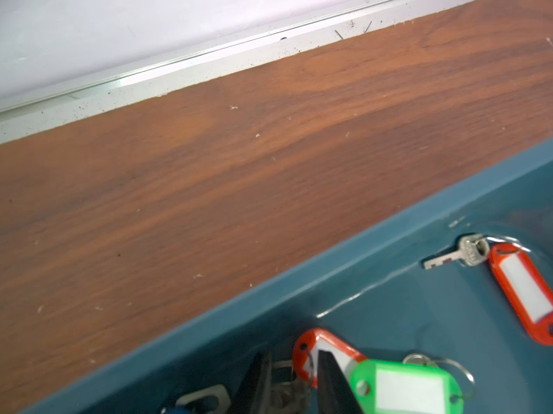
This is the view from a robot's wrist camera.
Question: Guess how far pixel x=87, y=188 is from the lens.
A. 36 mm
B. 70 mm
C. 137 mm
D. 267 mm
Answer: C. 137 mm

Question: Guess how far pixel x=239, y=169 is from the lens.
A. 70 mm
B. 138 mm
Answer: B. 138 mm

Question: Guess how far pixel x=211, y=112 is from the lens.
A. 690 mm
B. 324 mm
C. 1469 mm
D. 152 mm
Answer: D. 152 mm

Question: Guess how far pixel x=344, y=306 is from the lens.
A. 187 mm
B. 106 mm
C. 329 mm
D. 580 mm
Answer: B. 106 mm

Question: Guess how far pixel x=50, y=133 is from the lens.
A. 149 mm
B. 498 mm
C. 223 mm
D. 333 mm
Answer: A. 149 mm

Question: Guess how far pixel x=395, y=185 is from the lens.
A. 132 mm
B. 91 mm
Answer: A. 132 mm

